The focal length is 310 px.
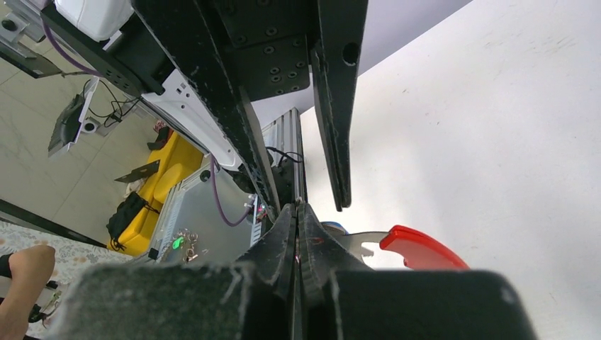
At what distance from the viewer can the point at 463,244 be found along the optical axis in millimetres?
375

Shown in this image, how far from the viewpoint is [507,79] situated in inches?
18.74

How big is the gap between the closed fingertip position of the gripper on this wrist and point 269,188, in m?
0.020

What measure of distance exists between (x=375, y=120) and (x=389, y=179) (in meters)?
0.164

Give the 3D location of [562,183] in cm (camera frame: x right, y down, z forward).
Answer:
(29.8, 1.2, 34.5)

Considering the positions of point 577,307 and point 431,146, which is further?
point 431,146

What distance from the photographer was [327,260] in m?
0.079

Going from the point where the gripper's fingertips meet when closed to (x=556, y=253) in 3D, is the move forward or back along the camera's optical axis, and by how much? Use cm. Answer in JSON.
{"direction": "forward", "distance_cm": 16.2}

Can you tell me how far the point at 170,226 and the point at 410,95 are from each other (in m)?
0.772

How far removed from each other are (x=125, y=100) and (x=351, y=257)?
3.010 ft

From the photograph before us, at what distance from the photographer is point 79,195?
100.71 inches

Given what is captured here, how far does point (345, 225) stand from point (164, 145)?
3.180 meters

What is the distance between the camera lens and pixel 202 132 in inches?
20.37

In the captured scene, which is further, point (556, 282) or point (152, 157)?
point (152, 157)

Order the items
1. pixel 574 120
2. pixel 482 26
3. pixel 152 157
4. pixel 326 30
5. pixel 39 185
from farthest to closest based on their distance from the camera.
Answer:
pixel 152 157 > pixel 39 185 > pixel 482 26 > pixel 574 120 > pixel 326 30

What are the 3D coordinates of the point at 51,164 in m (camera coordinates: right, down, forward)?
(-2.022, -0.065, 2.453)

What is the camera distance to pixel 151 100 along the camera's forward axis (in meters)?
0.448

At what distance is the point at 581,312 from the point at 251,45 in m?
0.360

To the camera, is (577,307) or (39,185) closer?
(577,307)

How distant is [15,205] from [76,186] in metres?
0.424

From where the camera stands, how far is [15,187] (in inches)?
87.40

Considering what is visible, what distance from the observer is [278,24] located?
0.453 feet

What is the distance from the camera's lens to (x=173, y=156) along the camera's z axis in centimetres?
299.2

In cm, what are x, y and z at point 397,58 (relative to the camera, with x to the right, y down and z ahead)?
(22.2, -26.3, 70.2)

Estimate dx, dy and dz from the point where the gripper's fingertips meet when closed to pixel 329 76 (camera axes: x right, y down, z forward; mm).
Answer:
(14, -59, -18)

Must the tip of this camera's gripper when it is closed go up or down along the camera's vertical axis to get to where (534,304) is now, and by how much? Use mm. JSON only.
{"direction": "down", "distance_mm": 112}

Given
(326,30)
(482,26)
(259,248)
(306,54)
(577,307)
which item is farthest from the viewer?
(482,26)
